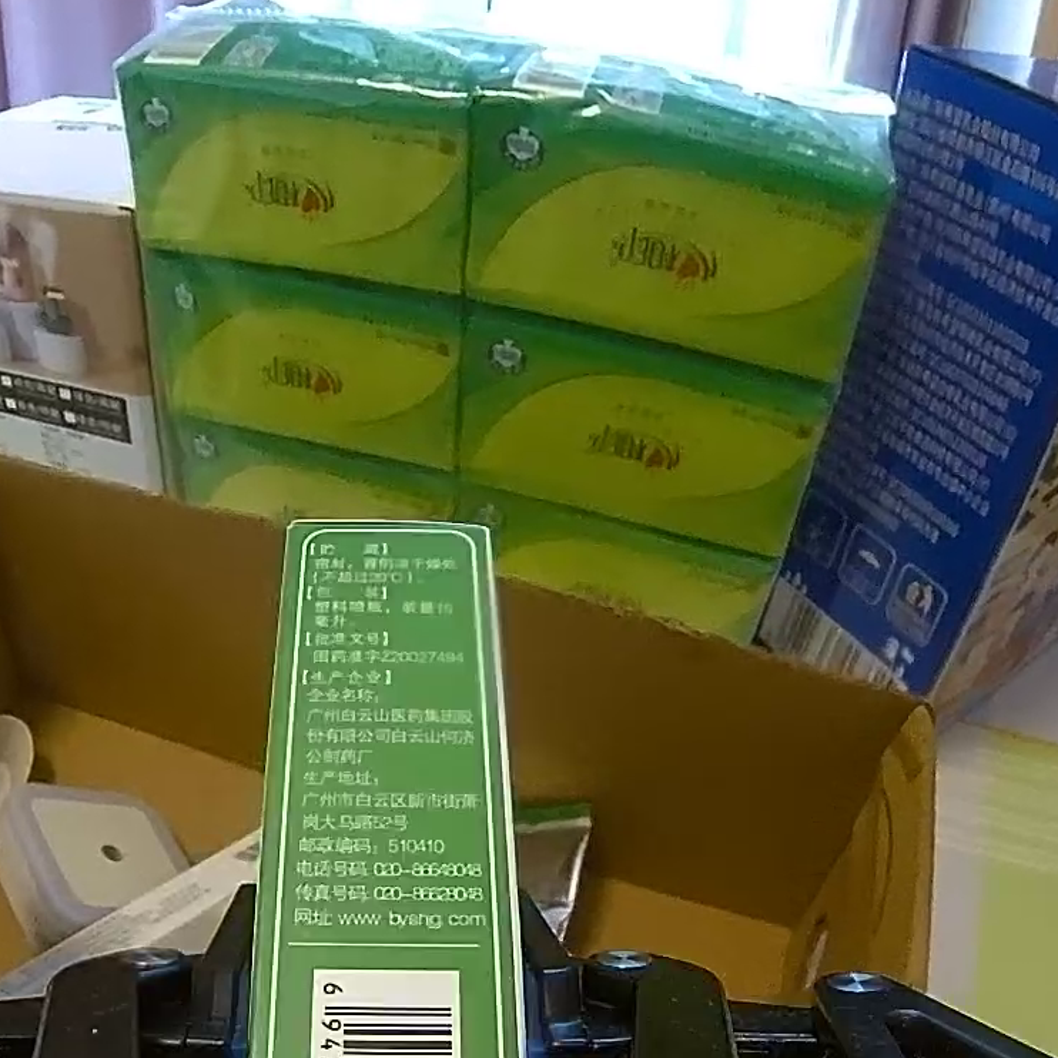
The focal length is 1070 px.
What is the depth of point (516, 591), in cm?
30.8
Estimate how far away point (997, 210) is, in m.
0.274
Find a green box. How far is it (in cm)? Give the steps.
Pixel: (392, 854)
Endpoints: (261, 864), (515, 864)
Span in pixels = 515 - 261 = 254 px
True span ~ 2.7 cm
Distance = focal length * true span / span in pixels = 1070 * 2.7 / 254 = 11.4 cm
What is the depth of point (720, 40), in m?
1.196
